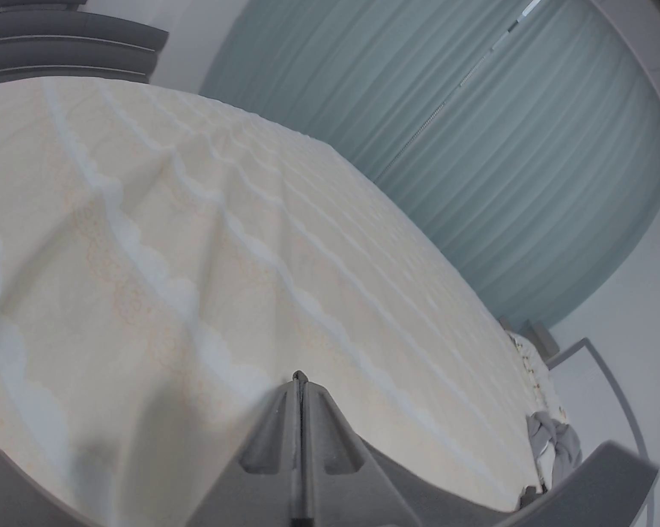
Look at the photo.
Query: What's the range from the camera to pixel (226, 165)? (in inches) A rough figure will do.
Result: That's 9 in.
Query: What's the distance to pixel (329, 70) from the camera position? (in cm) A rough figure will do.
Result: That's 117 cm.
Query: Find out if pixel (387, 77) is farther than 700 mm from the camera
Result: yes
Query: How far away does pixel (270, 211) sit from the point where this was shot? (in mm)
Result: That's 210 mm.
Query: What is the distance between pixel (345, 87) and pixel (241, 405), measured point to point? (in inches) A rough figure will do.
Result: About 64 in apart.
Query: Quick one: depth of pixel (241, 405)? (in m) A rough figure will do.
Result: Roughly 0.08 m.
